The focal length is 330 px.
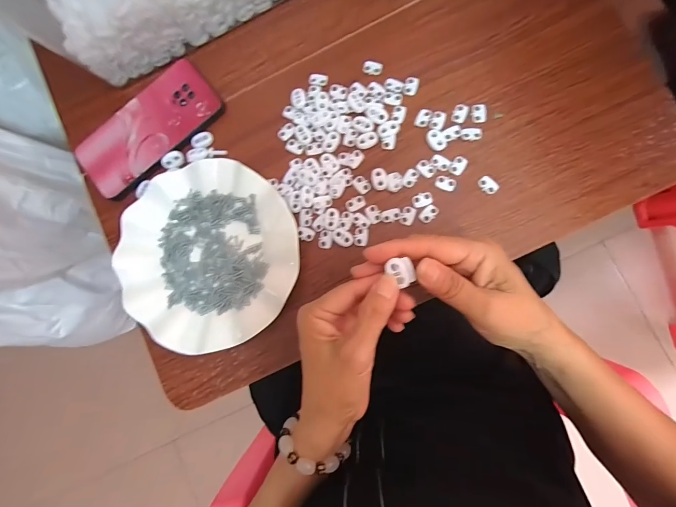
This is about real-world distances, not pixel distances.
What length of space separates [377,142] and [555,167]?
18.2 centimetres

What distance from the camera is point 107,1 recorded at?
31.9 centimetres

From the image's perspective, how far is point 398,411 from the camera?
386 millimetres

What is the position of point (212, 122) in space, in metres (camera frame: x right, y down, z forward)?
(-0.138, -0.145, 0.366)

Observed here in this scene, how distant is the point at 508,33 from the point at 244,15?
284 millimetres

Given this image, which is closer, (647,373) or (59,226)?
(59,226)

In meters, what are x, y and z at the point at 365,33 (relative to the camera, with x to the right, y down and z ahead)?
(0.030, -0.237, 0.359)

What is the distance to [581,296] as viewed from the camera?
81.9cm

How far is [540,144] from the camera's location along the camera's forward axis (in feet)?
1.113

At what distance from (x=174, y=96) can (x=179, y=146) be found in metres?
0.055

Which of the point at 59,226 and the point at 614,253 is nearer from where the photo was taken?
the point at 59,226

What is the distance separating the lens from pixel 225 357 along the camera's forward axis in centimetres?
34.4

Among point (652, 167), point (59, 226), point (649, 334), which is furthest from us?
point (649, 334)

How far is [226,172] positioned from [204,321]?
0.152m

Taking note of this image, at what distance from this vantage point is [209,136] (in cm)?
36.5

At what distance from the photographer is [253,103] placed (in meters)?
0.369

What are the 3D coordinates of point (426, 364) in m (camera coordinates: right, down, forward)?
(0.106, 0.133, 0.400)

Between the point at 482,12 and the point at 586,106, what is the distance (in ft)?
0.475

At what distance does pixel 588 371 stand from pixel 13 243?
2.428 ft

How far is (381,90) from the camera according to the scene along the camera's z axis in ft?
1.151

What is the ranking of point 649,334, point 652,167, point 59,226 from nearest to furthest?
point 652,167
point 59,226
point 649,334

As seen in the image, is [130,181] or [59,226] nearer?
[130,181]

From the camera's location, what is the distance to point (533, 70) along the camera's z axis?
1.125 ft
